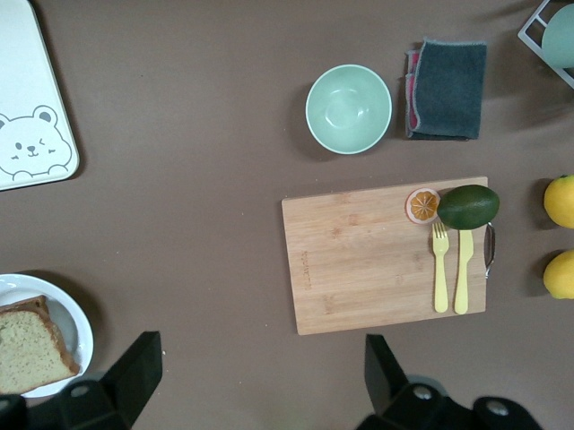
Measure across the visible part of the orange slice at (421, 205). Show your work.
True size ≈ 5.8 cm
Edge pixels: (418, 223), (425, 187)
Apparent size = √((425 - 418)² + (223 - 187)²) = 37 px
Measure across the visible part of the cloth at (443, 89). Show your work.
True size ≈ 11.5 cm
Edge pixels: (406, 89), (482, 91)
Apparent size = √((482 - 406)² + (91 - 89)²) = 76 px
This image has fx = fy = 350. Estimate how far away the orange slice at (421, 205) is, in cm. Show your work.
Distance = focal length · true size / apparent size = 350 · 5.8 / 37 = 54.9 cm
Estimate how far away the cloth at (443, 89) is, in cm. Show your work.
Distance = focal length · true size / apparent size = 350 · 11.5 / 76 = 53.0 cm
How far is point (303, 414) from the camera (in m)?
0.641
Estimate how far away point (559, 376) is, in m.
0.636
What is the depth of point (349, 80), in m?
0.490
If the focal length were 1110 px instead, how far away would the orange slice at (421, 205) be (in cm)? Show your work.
Distance = focal length · true size / apparent size = 1110 · 5.8 / 37 = 174.0 cm
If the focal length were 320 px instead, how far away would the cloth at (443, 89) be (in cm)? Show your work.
Distance = focal length · true size / apparent size = 320 · 11.5 / 76 = 48.4 cm
